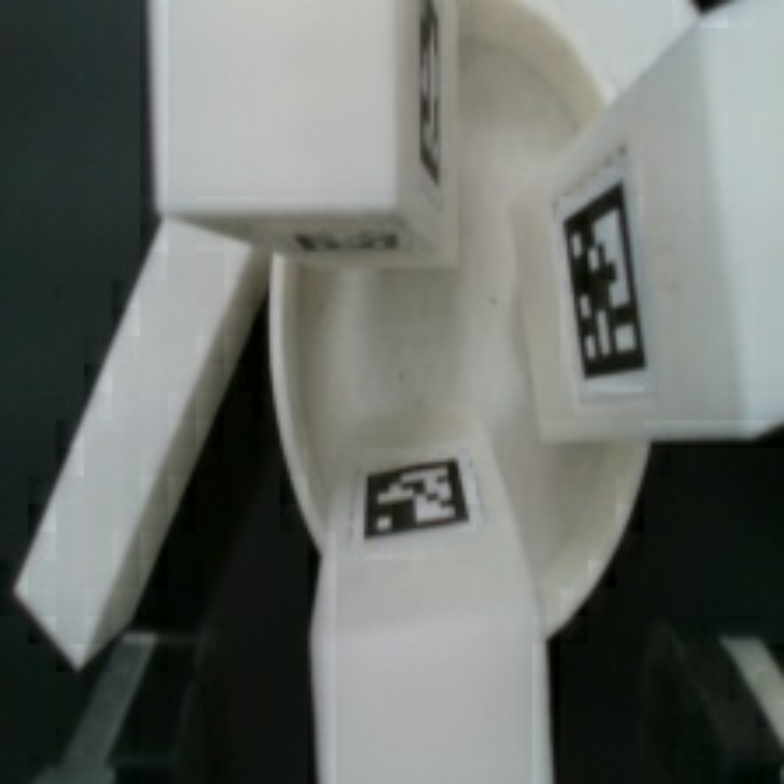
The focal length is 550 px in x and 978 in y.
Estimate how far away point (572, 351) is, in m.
0.129
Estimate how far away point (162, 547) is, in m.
0.174
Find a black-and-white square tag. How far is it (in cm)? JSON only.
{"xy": [421, 495], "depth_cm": 11.3}
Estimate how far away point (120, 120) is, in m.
0.172
